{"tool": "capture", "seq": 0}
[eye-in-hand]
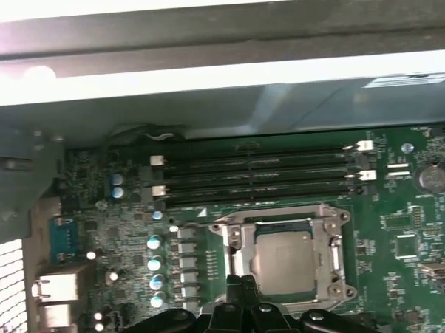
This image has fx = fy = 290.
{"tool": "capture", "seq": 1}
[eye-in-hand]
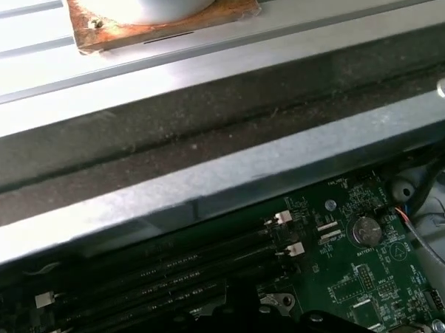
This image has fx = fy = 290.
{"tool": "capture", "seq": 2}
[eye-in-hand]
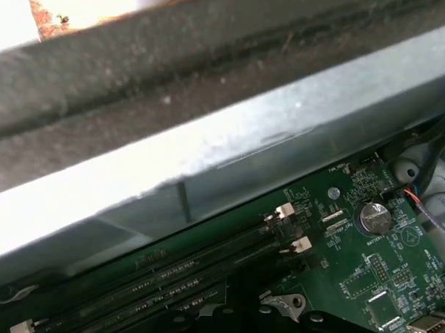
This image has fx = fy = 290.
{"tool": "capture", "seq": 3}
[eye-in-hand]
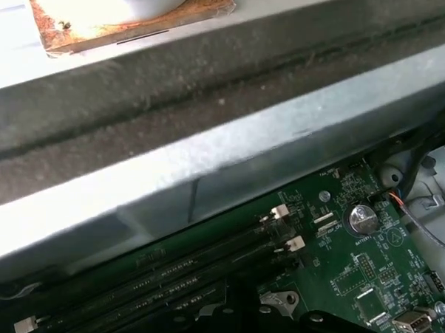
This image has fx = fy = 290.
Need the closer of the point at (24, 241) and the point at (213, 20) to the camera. point at (24, 241)
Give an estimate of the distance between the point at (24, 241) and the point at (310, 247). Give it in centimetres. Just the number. 17.8
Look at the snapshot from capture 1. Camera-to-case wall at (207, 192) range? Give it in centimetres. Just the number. 4.7
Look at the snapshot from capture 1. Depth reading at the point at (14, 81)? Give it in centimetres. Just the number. 23.2
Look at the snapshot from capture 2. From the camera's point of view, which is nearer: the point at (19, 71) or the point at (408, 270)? point at (19, 71)
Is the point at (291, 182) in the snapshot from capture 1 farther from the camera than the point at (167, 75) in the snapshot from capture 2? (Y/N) Y
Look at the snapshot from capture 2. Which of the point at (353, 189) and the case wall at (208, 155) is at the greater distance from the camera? point at (353, 189)
